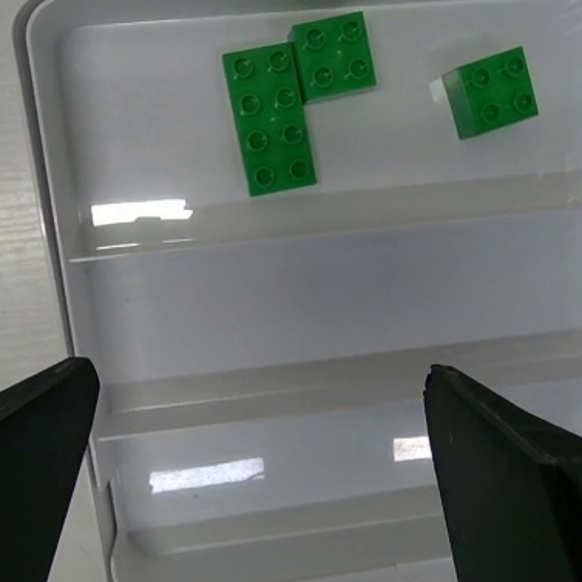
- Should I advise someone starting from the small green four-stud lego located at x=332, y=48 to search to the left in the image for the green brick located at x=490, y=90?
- No
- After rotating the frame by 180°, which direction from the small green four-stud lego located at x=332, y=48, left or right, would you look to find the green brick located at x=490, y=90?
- Left
